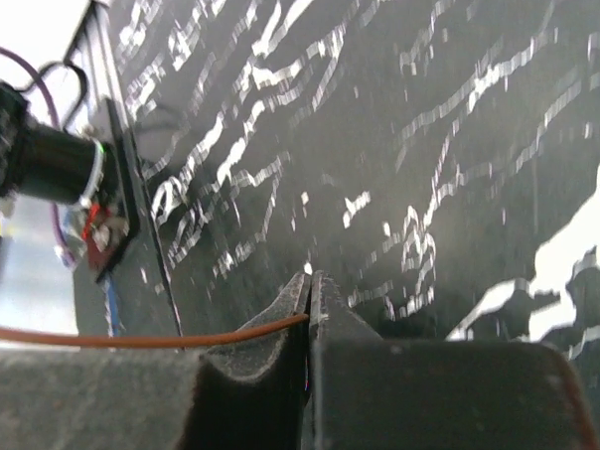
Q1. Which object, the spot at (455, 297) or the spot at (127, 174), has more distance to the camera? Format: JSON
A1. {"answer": "spot at (127, 174)"}

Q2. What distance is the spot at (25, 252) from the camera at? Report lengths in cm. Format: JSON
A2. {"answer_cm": 55.4}

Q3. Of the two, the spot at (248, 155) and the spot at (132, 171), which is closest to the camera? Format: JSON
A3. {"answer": "spot at (248, 155)"}

